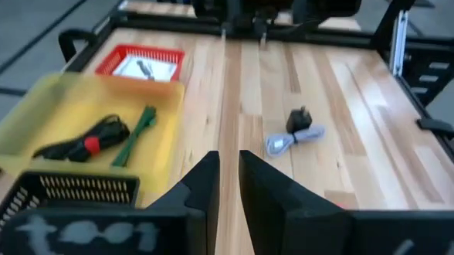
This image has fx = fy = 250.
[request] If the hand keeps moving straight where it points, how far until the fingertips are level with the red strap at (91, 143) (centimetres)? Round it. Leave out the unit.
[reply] 25
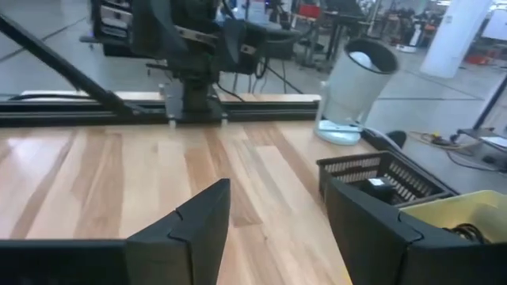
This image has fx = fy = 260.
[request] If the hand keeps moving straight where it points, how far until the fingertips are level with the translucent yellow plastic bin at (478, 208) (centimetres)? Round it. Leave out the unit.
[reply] 21
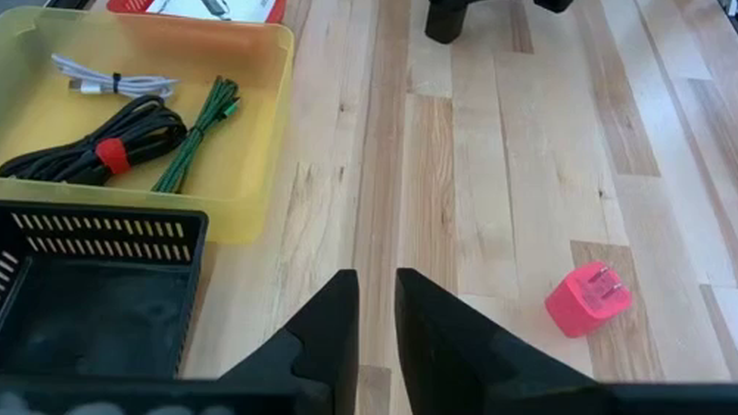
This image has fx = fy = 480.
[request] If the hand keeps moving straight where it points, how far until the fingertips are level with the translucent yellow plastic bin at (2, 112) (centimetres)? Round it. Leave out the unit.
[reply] 31
